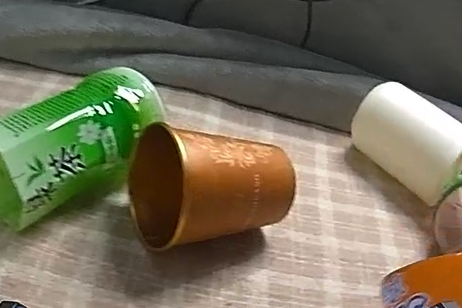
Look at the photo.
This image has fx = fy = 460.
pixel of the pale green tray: no pale green tray visible
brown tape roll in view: false
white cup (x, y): 410,136
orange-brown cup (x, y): 209,188
